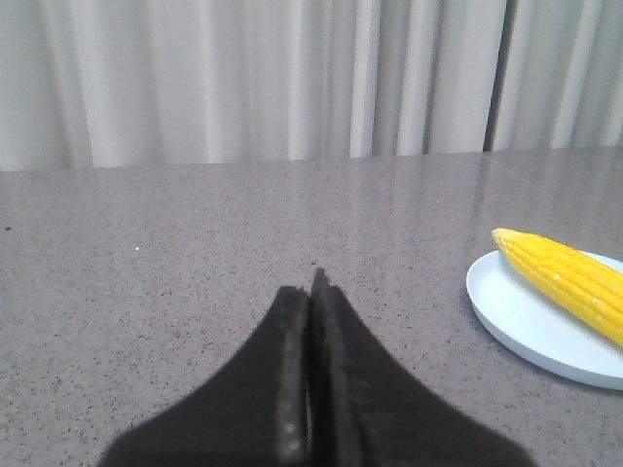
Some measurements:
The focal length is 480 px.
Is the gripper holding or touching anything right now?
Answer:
It doesn't appear to be holding anything; the yellow item is on the plate, away from the dark gripper.
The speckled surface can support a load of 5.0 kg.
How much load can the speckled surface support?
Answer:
The speckled surface can support 5.0 kg.
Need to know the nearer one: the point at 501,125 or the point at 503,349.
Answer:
The point at 503,349 is closer to the camera.
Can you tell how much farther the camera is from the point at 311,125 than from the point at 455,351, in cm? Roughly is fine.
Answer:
42 centimetres farther.
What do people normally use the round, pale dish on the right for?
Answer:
Serving or holding food
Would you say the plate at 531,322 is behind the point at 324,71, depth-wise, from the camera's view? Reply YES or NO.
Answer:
NO.
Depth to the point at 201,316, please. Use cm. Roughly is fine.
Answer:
The point at 201,316 sits about 41 centimetres away.
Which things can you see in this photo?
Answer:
A plate, a yellow corn-like item, a speckled surface, a pale ridged backdrop and a dark gripper
